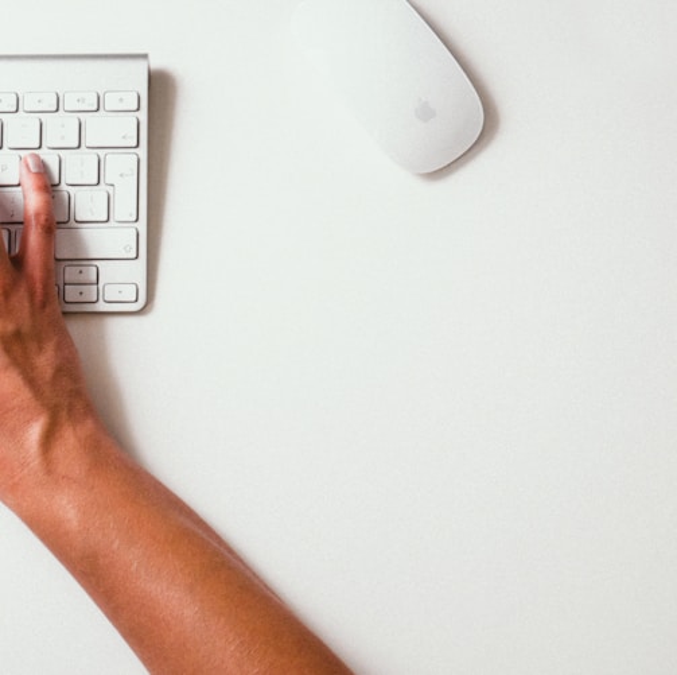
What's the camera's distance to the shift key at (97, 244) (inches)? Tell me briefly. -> Close to 25.7 inches.
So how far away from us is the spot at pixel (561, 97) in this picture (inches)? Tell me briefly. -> Looks like 26.7 inches.
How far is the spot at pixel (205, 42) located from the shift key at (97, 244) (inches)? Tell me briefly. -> 4.5 inches or so.
